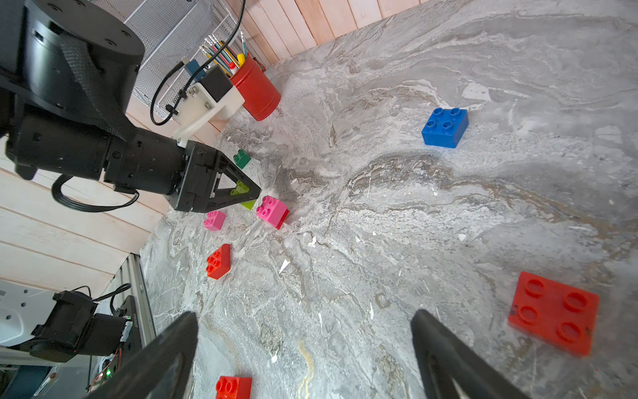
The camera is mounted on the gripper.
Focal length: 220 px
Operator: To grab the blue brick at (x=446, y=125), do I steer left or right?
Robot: Right
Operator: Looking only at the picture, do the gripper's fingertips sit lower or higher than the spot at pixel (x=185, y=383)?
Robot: Higher
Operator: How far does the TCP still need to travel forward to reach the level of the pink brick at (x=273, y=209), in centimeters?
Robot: 22 cm
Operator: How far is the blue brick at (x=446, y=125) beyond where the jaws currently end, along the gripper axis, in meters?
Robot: 0.18 m
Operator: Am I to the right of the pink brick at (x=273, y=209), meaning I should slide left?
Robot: Yes
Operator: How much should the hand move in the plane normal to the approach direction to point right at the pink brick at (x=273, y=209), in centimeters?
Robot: Left 5 cm / down 7 cm
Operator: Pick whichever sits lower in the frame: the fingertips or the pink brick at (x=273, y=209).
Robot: The fingertips
